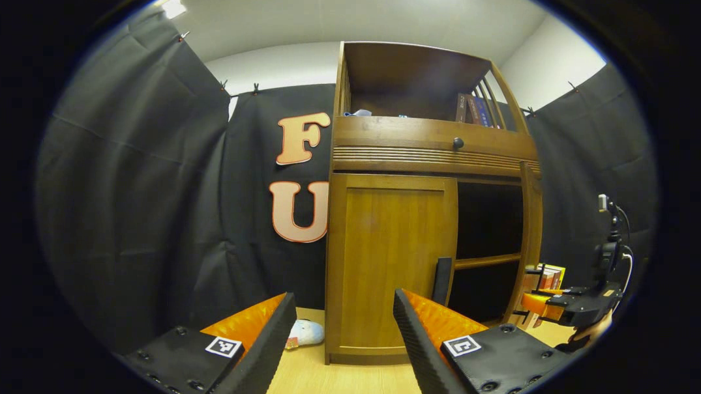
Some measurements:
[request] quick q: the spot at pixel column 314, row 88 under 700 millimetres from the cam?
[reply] No
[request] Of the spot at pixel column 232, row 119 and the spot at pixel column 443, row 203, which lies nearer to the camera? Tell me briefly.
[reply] The spot at pixel column 443, row 203, by the look of it.
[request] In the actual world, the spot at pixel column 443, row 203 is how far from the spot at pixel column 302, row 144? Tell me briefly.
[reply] Best guess: 823 millimetres.
